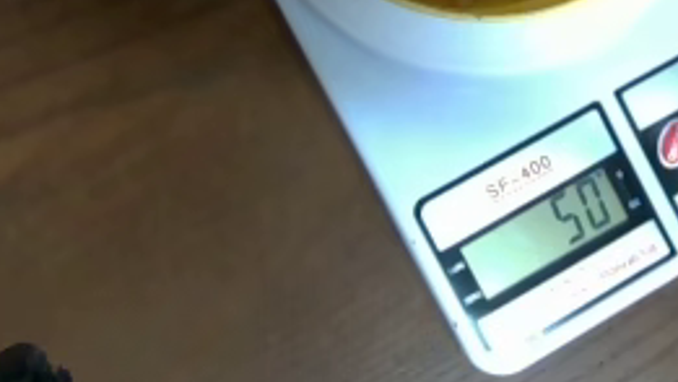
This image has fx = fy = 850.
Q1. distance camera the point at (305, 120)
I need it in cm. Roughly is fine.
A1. Around 28 centimetres.

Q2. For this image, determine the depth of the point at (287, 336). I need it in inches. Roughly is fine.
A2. Around 11 inches.

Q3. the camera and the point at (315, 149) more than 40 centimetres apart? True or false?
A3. False.

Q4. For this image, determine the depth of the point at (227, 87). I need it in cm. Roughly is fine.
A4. Around 28 centimetres.

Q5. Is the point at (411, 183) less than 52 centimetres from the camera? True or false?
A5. True.

